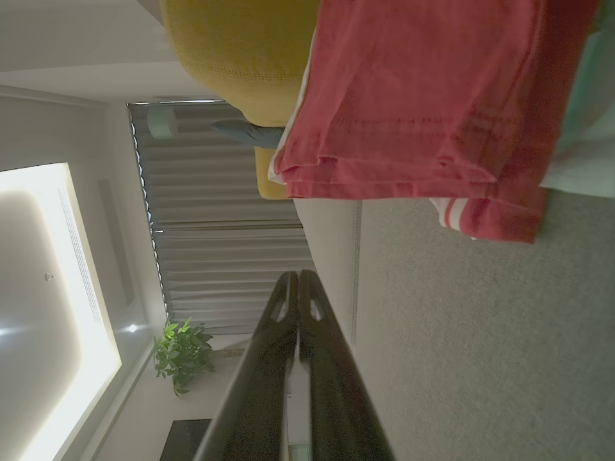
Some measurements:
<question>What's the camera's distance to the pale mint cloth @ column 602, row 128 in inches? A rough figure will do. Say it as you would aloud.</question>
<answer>four inches</answer>
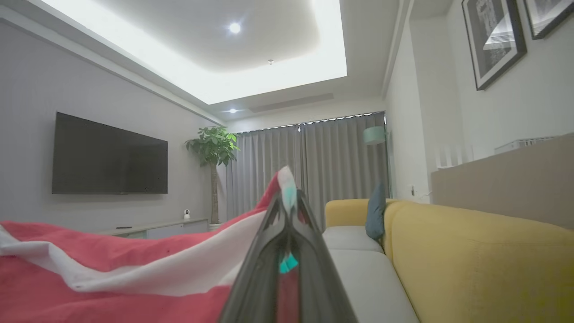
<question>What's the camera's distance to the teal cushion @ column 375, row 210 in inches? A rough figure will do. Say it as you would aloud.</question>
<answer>seventy-one inches</answer>
